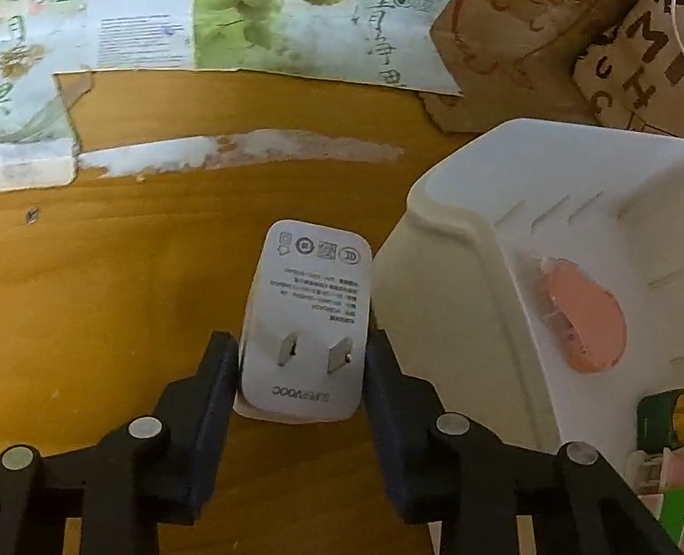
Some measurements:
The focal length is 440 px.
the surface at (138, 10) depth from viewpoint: 0.181 m.
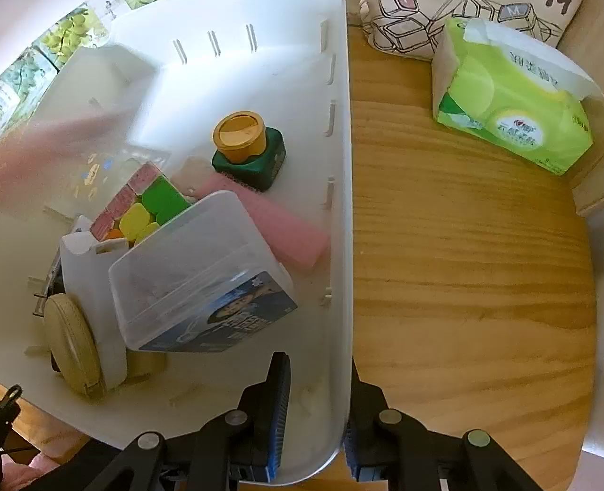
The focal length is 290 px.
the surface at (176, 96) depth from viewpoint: 0.235 m.
